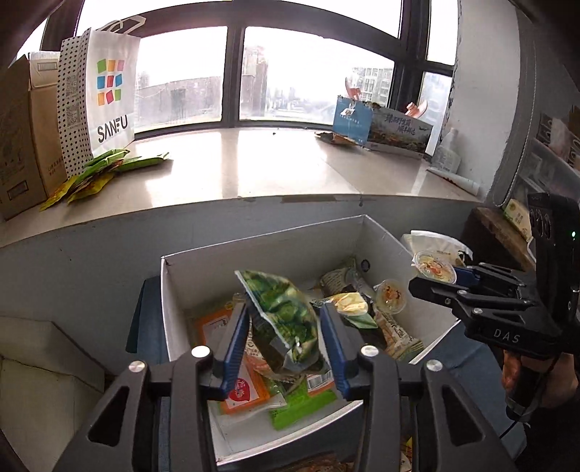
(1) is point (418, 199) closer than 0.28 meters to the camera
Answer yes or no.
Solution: No.
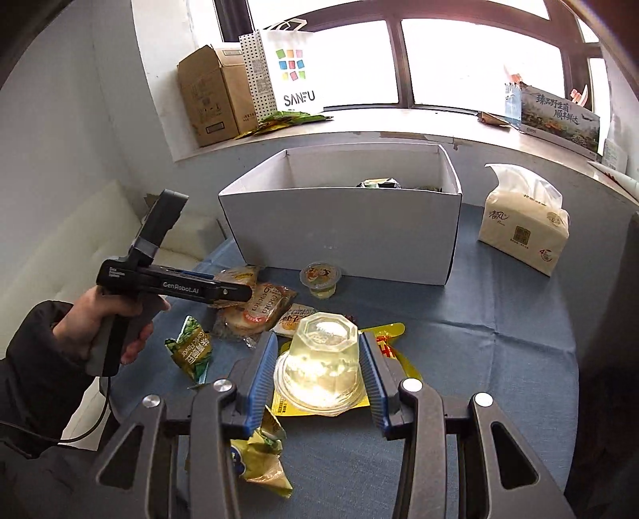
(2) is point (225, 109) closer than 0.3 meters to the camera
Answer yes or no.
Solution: No.
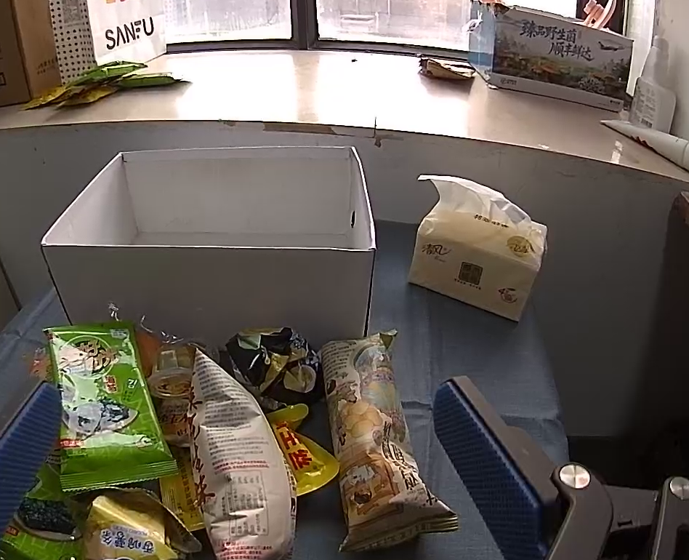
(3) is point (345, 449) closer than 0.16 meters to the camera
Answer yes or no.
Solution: No.
